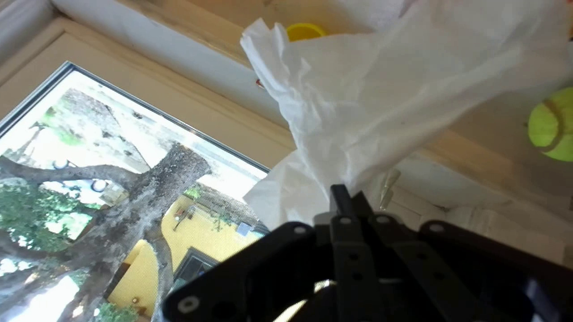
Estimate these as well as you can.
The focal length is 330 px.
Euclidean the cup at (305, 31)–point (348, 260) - 31.5 centimeters
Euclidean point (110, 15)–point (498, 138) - 48.0 centimeters
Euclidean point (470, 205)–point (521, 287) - 32.4 centimeters
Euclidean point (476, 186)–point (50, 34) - 55.4 centimeters
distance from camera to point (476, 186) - 35.1 centimeters
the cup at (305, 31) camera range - 35.8 centimeters
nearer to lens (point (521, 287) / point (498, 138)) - point (521, 287)
